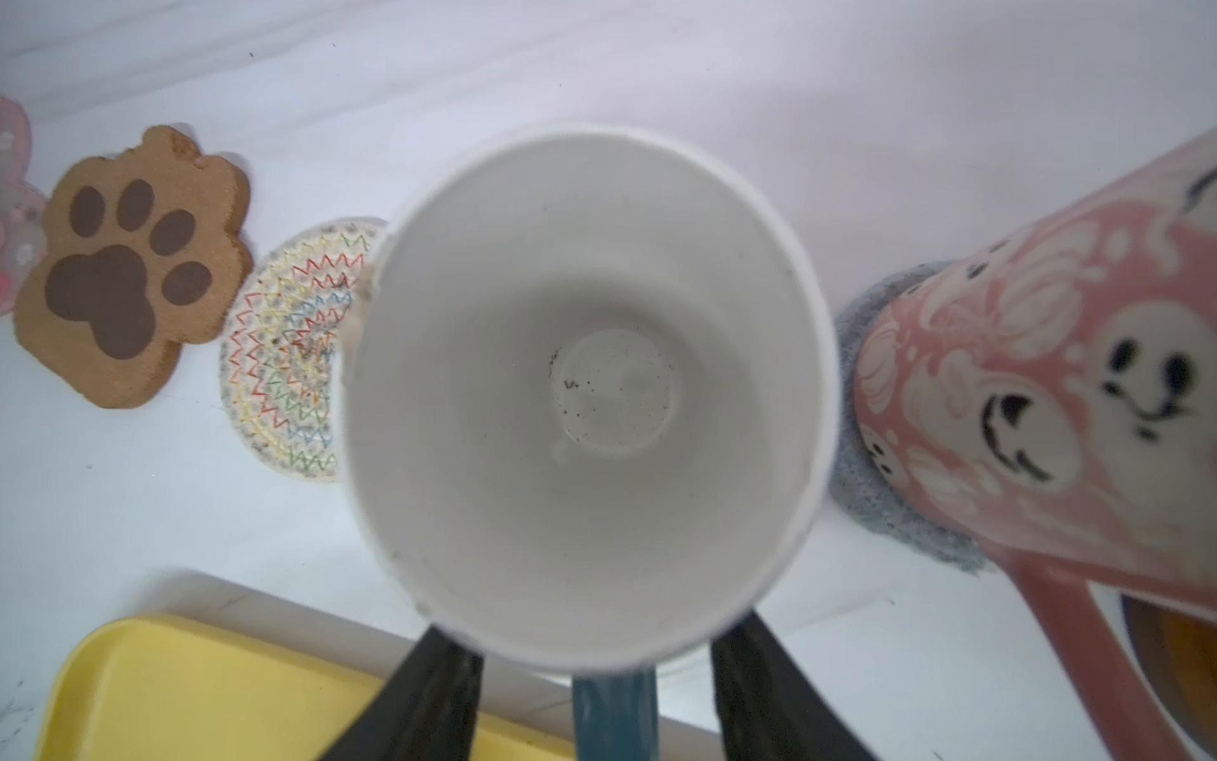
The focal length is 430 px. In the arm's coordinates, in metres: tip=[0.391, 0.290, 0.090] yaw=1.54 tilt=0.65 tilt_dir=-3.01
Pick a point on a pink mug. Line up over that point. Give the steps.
Pink mug: pixel (1029, 396)
Where the gripper would land: (587, 603)
Gap right in the picture: about 0.087 m
Gap up in the picture: about 0.041 m
Picture right, in the arm's axes = (cos(yaw), sin(yaw)) = (cos(1.54), sin(1.54)) = (0.031, 1.000)
Picture up, in the arm's axes = (-sin(yaw), cos(yaw)) = (-1.000, 0.031)
Move = gap right * picture right + gap up * picture up = 0.087 * (0.031, 1.000) + 0.041 * (-1.000, 0.031) = (-0.038, 0.088) m
New position = tip + move = (0.391, 0.290) + (-0.038, 0.088) = (0.353, 0.378) m
Length of the move = sqrt((-0.038)^2 + 0.088^2) = 0.096 m
Already lined up (within 0.02 m)? 0.096 >= 0.02, so no
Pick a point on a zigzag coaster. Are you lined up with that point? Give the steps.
Zigzag coaster: pixel (289, 355)
Where the gripper would land: (587, 603)
Gap right in the picture: about -0.138 m
Gap up in the picture: about 0.068 m
Picture right, in the arm's axes = (cos(yaw), sin(yaw)) = (cos(1.54), sin(1.54)) = (0.031, 1.000)
Picture up, in the arm's axes = (-sin(yaw), cos(yaw)) = (-1.000, 0.031)
Move = gap right * picture right + gap up * picture up = -0.138 * (0.031, 1.000) + 0.068 * (-1.000, 0.031) = (-0.072, -0.136) m
New position = tip + move = (0.391, 0.290) + (-0.072, -0.136) = (0.319, 0.154) m
Length of the move = sqrt((-0.072)^2 + (-0.136)^2) = 0.154 m
Lined up (within 0.02 m)? 0.154 >= 0.02, so no
